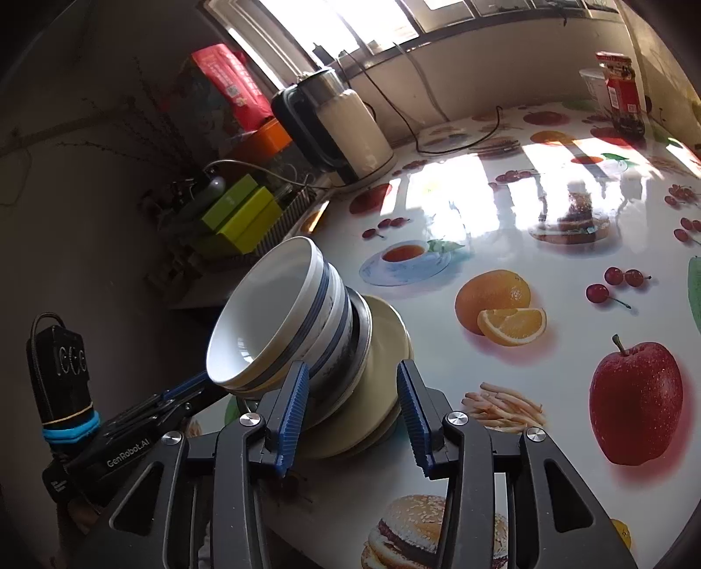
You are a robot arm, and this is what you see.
Of the surface at <166, 267> and the surface at <468, 173>, the one farther from the camera is the surface at <166, 267>.
